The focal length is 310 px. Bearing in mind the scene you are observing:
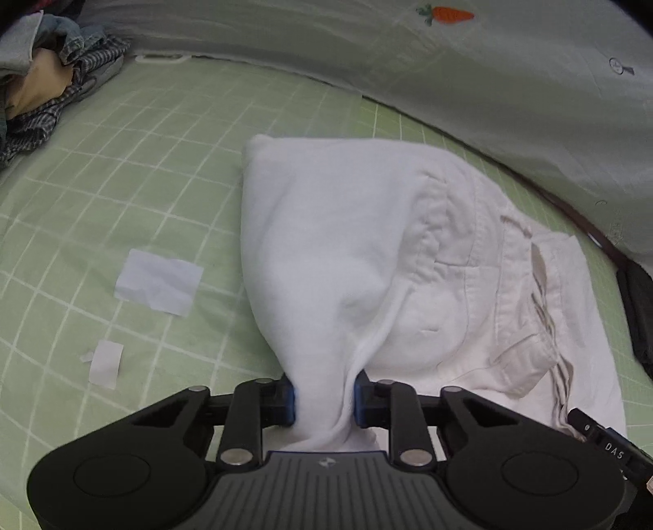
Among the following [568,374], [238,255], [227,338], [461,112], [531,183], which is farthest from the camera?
[531,183]

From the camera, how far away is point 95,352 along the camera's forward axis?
142mm

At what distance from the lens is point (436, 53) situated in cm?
28.7

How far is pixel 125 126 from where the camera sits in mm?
227

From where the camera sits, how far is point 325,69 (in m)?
0.346

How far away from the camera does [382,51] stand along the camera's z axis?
30.5cm

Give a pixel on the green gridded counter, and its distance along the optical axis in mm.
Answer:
[163,171], 216 mm

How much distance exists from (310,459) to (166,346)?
0.133 m

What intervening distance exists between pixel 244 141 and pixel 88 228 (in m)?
0.164

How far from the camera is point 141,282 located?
17.3 centimetres

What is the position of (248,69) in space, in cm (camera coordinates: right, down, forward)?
(-10.8, -32.2, 33.2)

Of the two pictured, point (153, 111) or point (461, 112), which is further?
point (461, 112)

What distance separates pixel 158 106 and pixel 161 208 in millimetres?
166

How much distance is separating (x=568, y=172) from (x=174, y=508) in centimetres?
60.3

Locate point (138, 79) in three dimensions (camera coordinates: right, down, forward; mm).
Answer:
(-248, -290, 267)

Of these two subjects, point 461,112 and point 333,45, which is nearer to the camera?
point 333,45

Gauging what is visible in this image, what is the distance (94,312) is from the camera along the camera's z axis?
0.502 feet

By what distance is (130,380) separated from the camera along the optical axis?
143 mm
